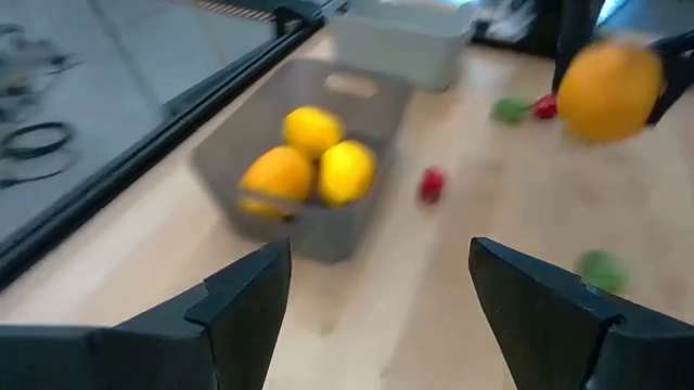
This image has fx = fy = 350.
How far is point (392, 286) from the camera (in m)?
0.287
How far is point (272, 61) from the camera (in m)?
0.524
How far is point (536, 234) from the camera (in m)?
0.324
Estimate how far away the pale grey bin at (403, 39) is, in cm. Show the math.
True span ≈ 17.3 cm
Edge pixels: (334, 39), (463, 47)
Span in pixels = √((463 - 334)² + (47 - 39)²) = 129 px
Distance from the camera = focal length · true span / span in pixels = 350 · 17.3 / 129 = 46.9 cm
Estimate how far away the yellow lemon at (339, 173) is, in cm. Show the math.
True span ≈ 4.9 cm
Edge pixels: (319, 173), (374, 173)
Span in pixels = 374 - 319 = 55 px
Distance from the camera = focal length · true span / span in pixels = 350 · 4.9 / 55 = 31.2 cm
